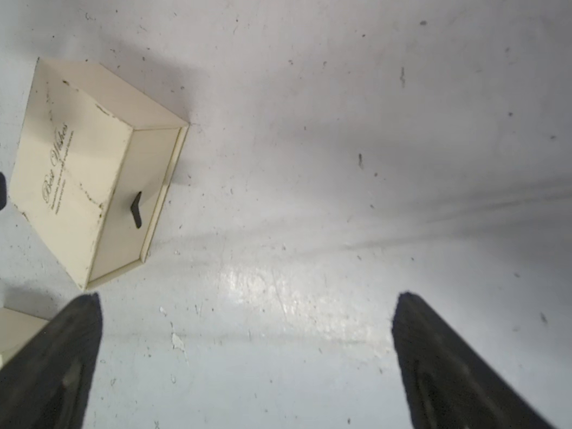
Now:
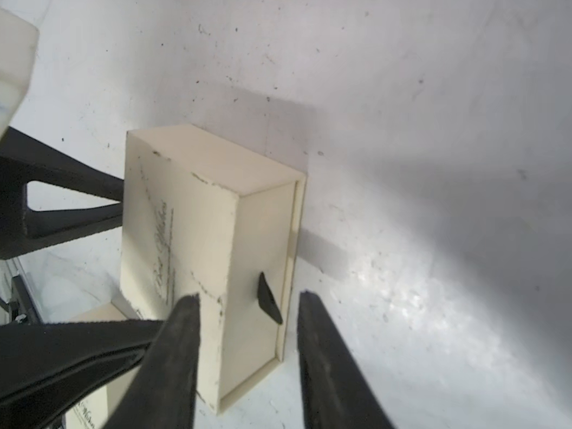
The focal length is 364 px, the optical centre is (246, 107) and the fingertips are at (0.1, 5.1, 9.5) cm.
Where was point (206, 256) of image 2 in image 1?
[96, 171]
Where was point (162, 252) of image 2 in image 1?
[56, 166]
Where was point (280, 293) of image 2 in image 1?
[152, 211]
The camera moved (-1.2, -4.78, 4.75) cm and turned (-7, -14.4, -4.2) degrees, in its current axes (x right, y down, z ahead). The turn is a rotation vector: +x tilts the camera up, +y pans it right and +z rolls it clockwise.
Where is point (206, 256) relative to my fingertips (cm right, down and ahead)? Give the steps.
In image 1: (96, 171)
Lens distortion: small
Without the rotation = (96, 171) rotated by (7, 14.4, 4.2) degrees = (194, 116)
Disparity in y = 116 − 256 = -140 px
Pixels from centre = 116 − 107 = 9 px
Depth = (focal length × move down − pixels from centre × move ahead) ÷ disparity = (364 × (-4.78) − 9 × 4.75) ÷ (-140) = (-1739.92 − 42.75) ÷ (-140) = -1782.67 ÷ (-140) = 12.7 cm
Right of the camera ≈ -1.4 cm
Down from the camera ≈ 4.9 cm
Offset = (right, down, depth) − fingertips = (-1.4, 4.9, 12.7) − (0.1, 5.1, 9.5) = (-1.5, -0.2, 3.2) cm
If I closed now, would that point be between the fingertips? no
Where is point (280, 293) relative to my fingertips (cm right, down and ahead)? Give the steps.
In image 1: (152, 211)
Lens distortion: small
Without the rotation = (152, 211) rotated by (7, 14.4, 4.2) degrees = (241, 158)
Disparity in y = 158 − 293 = -135 px
Pixels from centre = 158 − 107 = 51 px
Depth = (focal length × move down − pixels from centre × move ahead) ÷ disparity = (364 × (-4.78) − 51 × 4.75) ÷ (-135) = (-1739.92 − 242.25) ÷ (-135) = -1982.17 ÷ (-135) = 14.7 cm
Right of the camera ≈ 1.4 cm
Down from the camera ≈ 7.0 cm
Offset = (right, down, depth) − fingertips = (1.4, 7.0, 14.7) − (0.1, 5.1, 9.5) = (1.3, 1.9, 5.2) cm
If I closed now, would that point be between the fingertips? no
